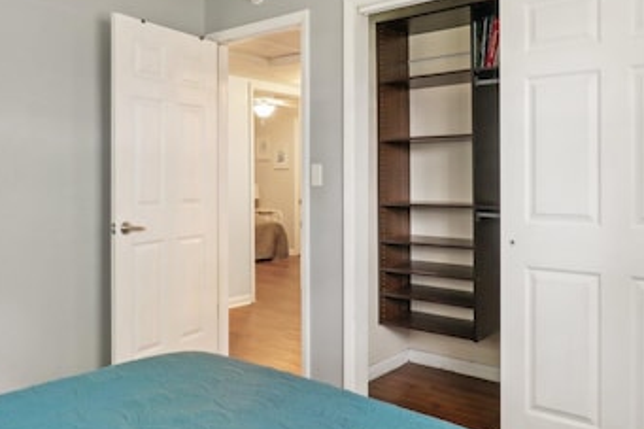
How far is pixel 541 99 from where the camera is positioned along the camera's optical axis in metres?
2.28

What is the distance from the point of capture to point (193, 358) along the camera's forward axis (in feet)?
5.84

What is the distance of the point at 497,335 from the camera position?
341 cm

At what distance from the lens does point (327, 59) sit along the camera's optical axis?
299 centimetres

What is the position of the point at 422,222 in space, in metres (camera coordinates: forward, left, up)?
(3.69, -0.67, -0.05)

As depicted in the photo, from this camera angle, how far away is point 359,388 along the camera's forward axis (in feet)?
9.74

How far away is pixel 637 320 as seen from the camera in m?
2.08

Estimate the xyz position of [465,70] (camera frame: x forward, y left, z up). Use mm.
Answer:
(3203, -844, 840)

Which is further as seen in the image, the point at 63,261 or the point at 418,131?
the point at 418,131

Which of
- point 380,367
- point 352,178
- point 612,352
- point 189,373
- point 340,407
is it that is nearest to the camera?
point 340,407

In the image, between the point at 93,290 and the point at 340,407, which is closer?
the point at 340,407

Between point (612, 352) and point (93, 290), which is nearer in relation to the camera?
point (612, 352)

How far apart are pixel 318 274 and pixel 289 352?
1.11 meters

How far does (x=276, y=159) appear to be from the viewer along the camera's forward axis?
9.18 metres

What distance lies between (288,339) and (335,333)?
1364 millimetres

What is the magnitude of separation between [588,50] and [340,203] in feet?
4.55

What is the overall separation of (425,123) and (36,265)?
94.2 inches

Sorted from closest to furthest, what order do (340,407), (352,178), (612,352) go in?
(340,407), (612,352), (352,178)

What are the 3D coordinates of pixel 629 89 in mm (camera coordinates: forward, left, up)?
(2044, -1166, 472)

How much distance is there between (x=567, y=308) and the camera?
2263 millimetres

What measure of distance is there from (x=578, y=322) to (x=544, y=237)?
0.36m

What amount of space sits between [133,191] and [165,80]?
2.23ft

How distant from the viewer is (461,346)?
3.60m
